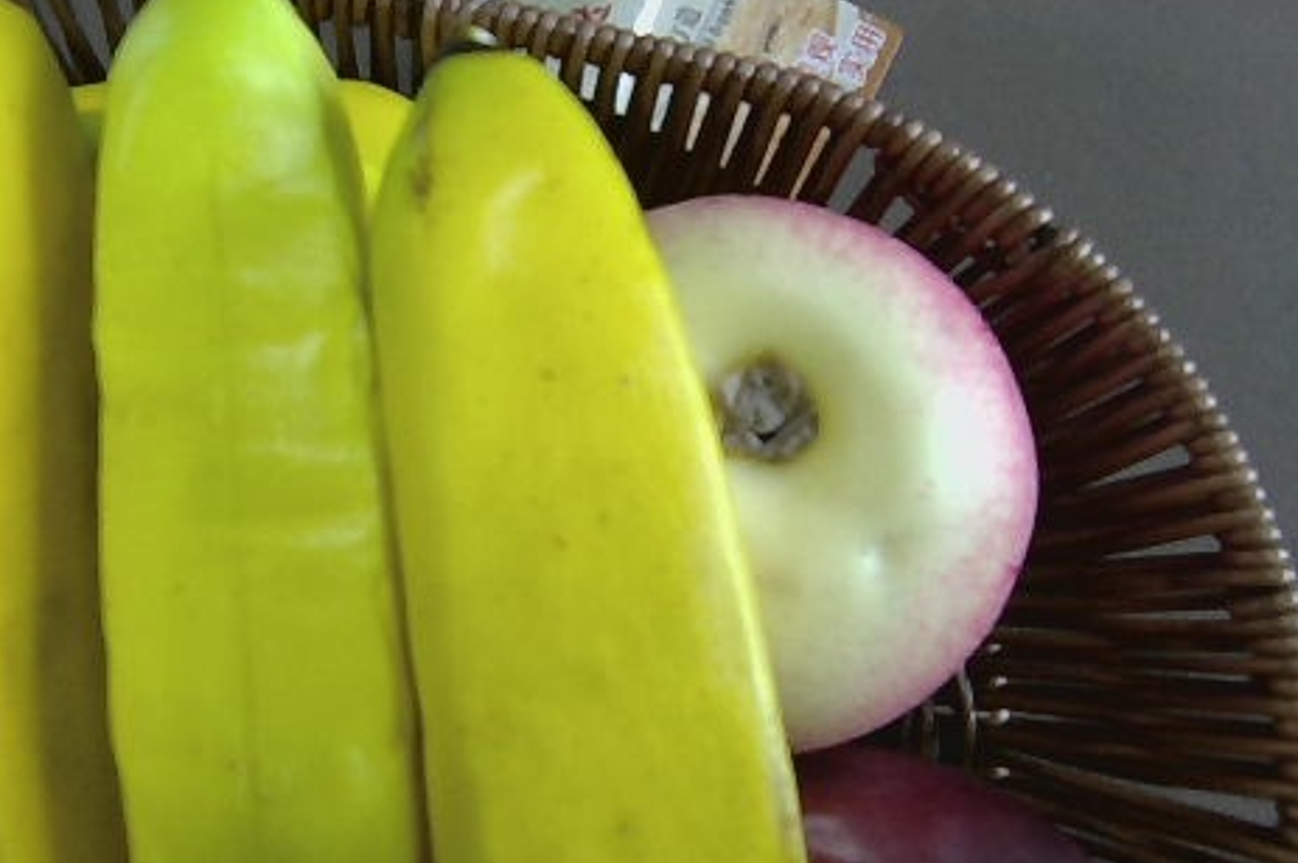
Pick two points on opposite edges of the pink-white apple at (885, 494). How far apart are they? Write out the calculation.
True size ≈ 6.7 cm
Edge pixels: (809, 209), (938, 688)
Apparent size = √((938 - 809)² + (688 - 209)²) = 496 px
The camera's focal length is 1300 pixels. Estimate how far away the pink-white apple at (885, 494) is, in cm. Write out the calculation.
Depth = focal length · true size / apparent size = 1300 · 6.7 / 496 = 17.6 cm
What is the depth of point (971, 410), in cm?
16.6
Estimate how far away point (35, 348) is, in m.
0.152
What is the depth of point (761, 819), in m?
0.114
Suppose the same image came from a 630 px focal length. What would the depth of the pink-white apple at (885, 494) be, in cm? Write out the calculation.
Depth = focal length · true size / apparent size = 630 · 6.7 / 496 = 8.5 cm
